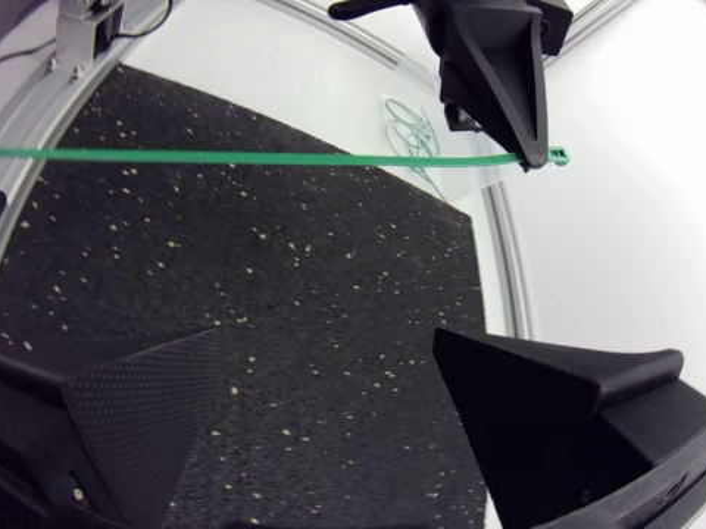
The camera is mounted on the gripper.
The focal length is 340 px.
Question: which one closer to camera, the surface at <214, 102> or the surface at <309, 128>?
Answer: The surface at <214, 102>.

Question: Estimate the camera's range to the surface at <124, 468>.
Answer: 4.5 centimeters.

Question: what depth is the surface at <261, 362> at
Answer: 27.6 centimeters.

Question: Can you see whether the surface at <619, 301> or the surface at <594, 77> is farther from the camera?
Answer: The surface at <594, 77>.

